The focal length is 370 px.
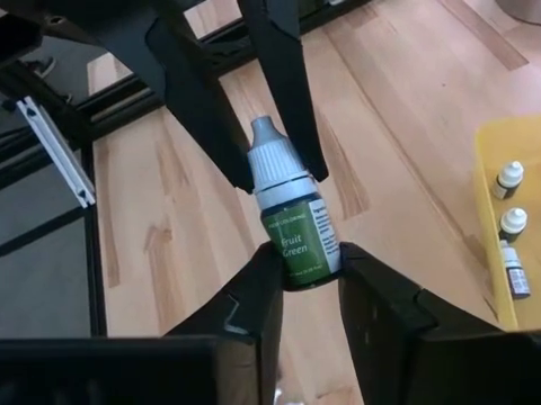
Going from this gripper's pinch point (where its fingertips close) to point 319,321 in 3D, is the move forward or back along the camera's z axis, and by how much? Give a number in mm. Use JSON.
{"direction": "forward", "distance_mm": 230}

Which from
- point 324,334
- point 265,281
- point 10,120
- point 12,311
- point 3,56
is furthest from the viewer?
point 10,120

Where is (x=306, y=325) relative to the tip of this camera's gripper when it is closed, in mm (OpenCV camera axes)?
(19, 97, 232)

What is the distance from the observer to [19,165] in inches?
22.09

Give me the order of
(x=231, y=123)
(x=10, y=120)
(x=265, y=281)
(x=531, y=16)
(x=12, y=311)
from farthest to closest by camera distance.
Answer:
(x=10, y=120)
(x=12, y=311)
(x=531, y=16)
(x=231, y=123)
(x=265, y=281)

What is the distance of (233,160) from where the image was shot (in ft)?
0.324

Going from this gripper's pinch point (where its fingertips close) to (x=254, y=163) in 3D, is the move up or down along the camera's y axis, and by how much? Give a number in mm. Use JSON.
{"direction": "up", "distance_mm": 28}

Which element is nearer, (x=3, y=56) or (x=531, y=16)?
(x=3, y=56)

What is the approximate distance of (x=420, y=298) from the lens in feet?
0.234

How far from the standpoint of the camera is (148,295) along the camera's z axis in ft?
1.342

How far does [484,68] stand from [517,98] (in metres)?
0.053

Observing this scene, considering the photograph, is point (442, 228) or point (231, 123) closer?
point (231, 123)

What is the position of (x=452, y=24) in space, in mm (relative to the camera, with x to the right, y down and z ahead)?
(222, -217, 434)

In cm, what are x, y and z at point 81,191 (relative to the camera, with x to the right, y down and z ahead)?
(-25.0, -1.4, 49.2)

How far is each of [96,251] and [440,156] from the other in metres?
0.414

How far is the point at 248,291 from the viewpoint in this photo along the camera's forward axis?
0.075 m

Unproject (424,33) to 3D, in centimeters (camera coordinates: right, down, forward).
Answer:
(19.0, -20.9, 44.2)

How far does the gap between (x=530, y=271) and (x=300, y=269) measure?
0.299 meters

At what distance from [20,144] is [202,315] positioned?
64.3 cm

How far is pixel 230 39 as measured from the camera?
0.531 metres

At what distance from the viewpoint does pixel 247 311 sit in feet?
0.219

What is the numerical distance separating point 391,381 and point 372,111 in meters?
0.383

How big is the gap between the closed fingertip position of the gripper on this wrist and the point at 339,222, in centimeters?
27.1

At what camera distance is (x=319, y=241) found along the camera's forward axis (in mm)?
93

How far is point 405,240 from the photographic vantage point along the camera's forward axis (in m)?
0.345

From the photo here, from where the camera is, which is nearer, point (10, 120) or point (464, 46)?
point (464, 46)

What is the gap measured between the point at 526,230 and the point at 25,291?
1.830 m
